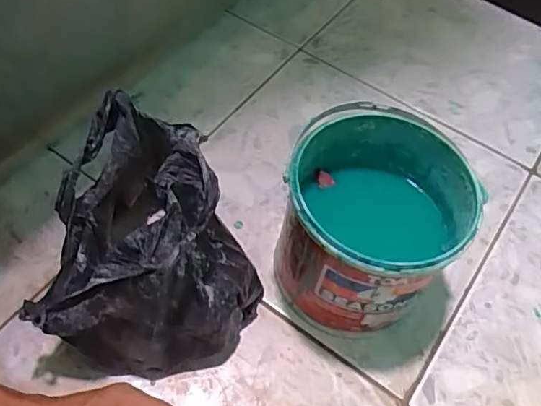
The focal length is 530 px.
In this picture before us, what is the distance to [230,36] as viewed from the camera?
919mm

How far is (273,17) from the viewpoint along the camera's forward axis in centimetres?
93.8

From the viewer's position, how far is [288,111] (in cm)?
80.6

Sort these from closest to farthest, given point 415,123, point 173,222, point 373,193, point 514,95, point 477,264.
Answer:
point 173,222 < point 415,123 < point 373,193 < point 477,264 < point 514,95

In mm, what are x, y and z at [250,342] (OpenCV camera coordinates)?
(-23, 159, 607)

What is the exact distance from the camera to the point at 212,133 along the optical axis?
78.8cm

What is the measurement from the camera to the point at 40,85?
26.70 inches

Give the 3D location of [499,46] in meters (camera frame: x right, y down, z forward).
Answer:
(0.393, -0.269, 0.927)

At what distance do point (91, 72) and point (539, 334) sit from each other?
0.664m

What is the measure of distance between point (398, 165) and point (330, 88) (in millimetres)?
261

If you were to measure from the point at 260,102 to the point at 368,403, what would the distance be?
1.491 feet

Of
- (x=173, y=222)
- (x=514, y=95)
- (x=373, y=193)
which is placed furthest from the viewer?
(x=514, y=95)

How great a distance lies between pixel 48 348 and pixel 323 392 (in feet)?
1.009

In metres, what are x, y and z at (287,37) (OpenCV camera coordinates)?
(0.029, -0.288, 0.920)

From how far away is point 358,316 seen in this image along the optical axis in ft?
1.881

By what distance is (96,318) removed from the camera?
19.47 inches

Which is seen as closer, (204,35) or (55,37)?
(55,37)

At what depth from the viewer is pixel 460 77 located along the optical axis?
0.866m

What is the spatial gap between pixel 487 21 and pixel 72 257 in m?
0.830

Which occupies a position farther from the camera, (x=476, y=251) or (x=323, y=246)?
(x=476, y=251)

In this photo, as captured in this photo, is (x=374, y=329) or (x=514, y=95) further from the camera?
(x=514, y=95)

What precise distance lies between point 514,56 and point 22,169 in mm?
805

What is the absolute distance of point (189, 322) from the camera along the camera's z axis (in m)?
0.531
